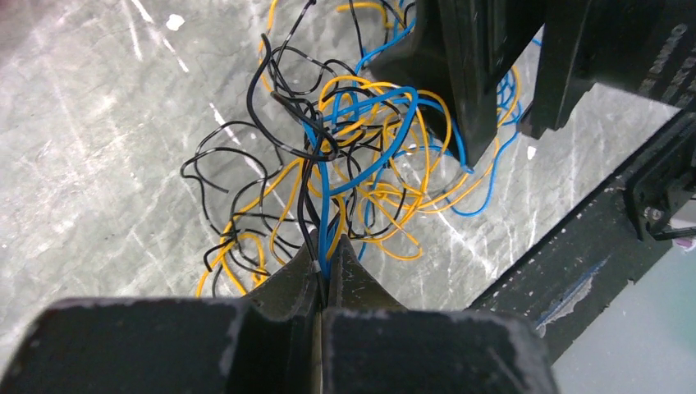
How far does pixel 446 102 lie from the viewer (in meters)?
0.157

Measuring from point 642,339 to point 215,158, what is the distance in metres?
0.475

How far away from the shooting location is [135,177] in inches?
6.53

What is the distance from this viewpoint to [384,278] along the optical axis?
9.25 inches

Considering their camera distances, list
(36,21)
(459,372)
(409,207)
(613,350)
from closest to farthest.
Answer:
(459,372) < (36,21) < (409,207) < (613,350)

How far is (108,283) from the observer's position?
0.560 ft

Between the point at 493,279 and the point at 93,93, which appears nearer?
the point at 93,93

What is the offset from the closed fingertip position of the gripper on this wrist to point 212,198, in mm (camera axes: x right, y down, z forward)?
(-63, -18, 33)

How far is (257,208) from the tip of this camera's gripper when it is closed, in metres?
0.061

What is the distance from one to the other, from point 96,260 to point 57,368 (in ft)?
0.546

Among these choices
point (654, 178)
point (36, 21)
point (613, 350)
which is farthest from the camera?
point (613, 350)

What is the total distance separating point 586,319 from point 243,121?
0.354 meters

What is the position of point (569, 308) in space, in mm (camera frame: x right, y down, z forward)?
(199, 97, 314)

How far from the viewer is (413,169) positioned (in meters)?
0.226

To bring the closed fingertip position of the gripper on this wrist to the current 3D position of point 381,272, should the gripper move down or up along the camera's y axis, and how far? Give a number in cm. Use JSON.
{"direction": "down", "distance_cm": 3.1}

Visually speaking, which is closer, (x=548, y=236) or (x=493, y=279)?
(x=493, y=279)

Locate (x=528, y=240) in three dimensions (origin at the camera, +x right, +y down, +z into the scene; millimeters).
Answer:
(146, 33, 283)

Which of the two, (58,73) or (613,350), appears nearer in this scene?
(58,73)

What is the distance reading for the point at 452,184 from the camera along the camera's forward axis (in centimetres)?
24.1

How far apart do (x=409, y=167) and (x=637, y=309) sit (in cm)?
33.0

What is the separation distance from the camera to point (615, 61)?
10.8cm

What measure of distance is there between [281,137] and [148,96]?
0.065 metres

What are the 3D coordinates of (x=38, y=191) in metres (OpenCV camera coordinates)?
(-0.134, -0.003, 0.152)

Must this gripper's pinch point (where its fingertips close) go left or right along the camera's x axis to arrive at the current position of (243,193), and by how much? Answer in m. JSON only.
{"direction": "left", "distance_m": 0.049}

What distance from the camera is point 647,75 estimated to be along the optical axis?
0.341 ft

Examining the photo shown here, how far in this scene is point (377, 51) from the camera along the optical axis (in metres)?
0.196

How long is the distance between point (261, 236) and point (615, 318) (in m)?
0.368
